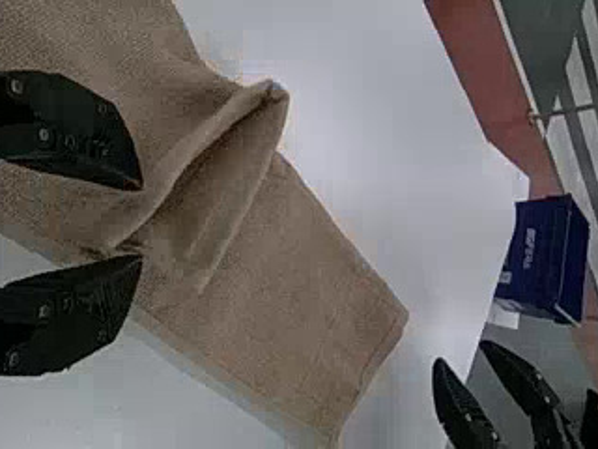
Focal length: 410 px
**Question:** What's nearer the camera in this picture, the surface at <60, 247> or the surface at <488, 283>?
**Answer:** The surface at <60, 247>.

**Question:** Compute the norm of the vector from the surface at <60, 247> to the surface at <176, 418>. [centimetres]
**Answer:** 14.4 centimetres.

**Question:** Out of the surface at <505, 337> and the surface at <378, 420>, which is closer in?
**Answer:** The surface at <378, 420>.

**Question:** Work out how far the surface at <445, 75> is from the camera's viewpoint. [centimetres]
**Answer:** 54.2 centimetres.

